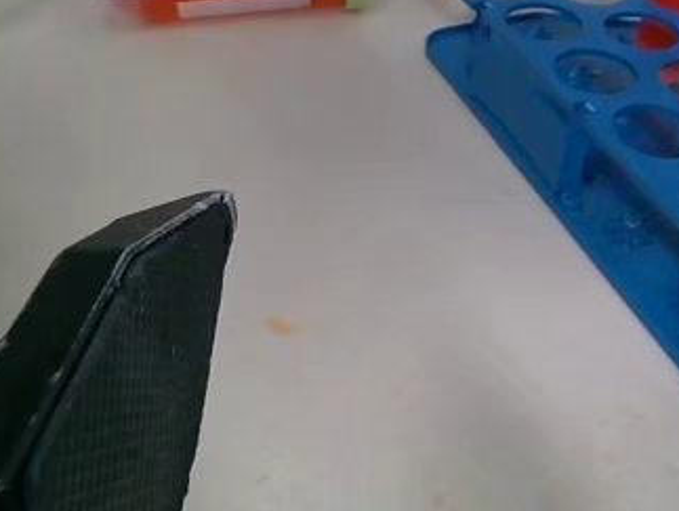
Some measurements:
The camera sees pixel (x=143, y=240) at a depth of 0.081 m.
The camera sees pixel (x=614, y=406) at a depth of 0.224 m.
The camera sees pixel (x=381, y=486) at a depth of 0.211 m.
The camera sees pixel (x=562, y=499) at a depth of 0.206 m.
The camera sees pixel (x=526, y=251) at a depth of 0.268 m.
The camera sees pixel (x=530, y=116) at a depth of 0.288 m.
